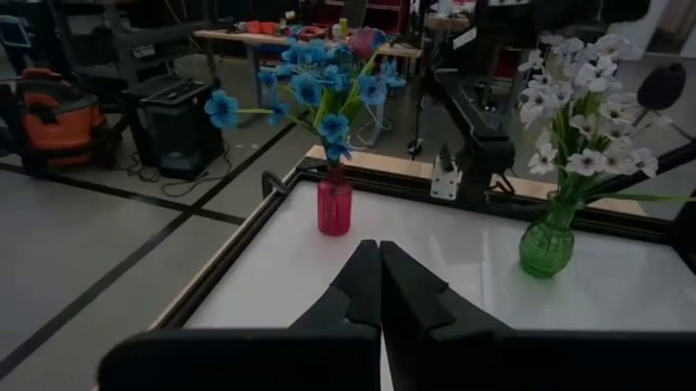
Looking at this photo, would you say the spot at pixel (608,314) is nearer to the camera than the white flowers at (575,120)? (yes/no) no
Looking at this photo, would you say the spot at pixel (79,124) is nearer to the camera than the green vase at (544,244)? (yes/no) no
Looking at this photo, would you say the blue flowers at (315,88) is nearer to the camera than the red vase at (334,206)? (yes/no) yes
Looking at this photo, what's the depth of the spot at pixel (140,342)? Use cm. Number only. 3.4
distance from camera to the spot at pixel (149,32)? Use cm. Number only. 325.6
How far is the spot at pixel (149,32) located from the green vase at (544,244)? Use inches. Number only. 151.4
